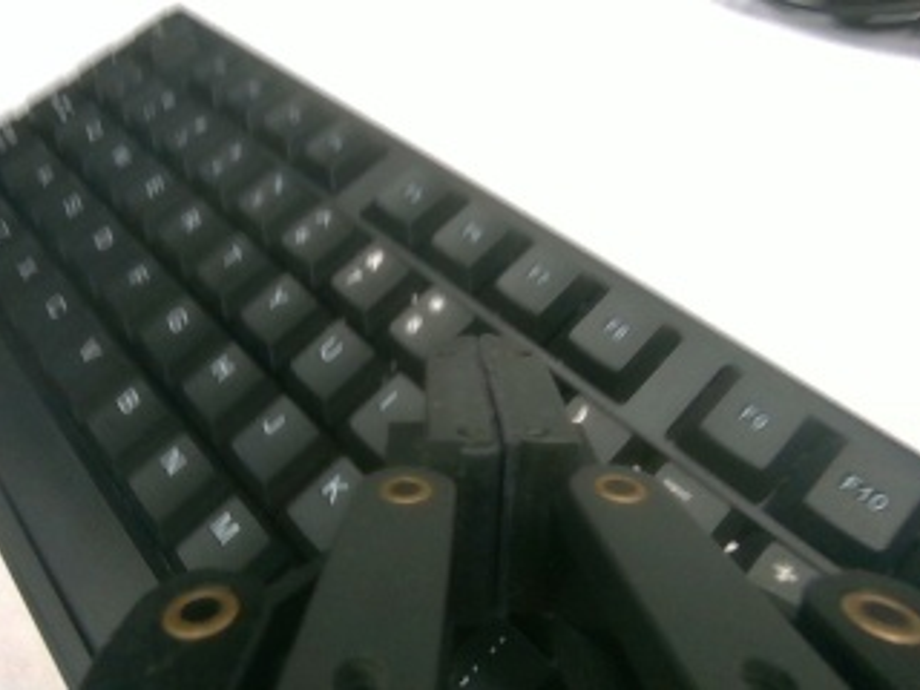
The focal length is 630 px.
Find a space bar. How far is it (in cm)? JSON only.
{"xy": [93, 564], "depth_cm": 11.5}
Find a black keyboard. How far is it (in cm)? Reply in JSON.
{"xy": [173, 280], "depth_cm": 14.6}
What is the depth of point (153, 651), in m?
0.05
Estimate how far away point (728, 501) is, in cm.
10.1
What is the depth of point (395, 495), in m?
0.07
